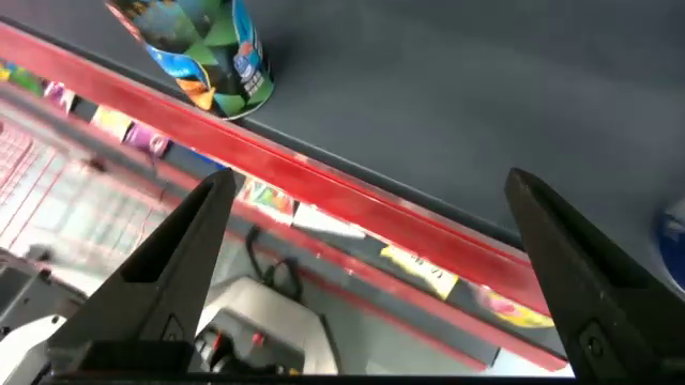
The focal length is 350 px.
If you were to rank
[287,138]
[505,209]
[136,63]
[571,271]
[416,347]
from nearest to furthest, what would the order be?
[571,271], [505,209], [287,138], [136,63], [416,347]

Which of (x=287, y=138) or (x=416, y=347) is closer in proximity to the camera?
(x=287, y=138)

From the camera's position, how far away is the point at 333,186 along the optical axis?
0.795 feet

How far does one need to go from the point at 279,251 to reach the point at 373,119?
89.6 cm

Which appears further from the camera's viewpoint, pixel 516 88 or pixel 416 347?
pixel 416 347

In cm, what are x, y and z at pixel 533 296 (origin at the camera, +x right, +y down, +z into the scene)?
(11.2, 6.0, 21.0)

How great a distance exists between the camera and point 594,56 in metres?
0.241

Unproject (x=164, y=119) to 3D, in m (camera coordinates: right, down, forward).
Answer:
(-0.148, -0.063, 0.289)

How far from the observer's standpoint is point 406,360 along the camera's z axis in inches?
38.69

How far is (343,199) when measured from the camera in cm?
24.3

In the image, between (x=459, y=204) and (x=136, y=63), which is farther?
(x=136, y=63)

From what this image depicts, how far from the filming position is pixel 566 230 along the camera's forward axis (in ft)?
0.310

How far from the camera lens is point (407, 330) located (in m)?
0.990

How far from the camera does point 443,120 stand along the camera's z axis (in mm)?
237

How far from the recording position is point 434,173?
8.78 inches

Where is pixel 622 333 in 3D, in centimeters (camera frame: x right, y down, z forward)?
(5.6, 2.8, 7.1)

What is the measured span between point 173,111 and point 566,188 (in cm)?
28.5

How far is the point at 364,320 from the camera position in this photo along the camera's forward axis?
1015 millimetres

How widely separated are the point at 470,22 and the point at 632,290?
24.3cm

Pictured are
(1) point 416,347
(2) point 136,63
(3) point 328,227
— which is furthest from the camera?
(1) point 416,347

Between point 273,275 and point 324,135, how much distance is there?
0.907 m

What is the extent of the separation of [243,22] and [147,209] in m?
1.209

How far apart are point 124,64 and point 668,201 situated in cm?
39.5
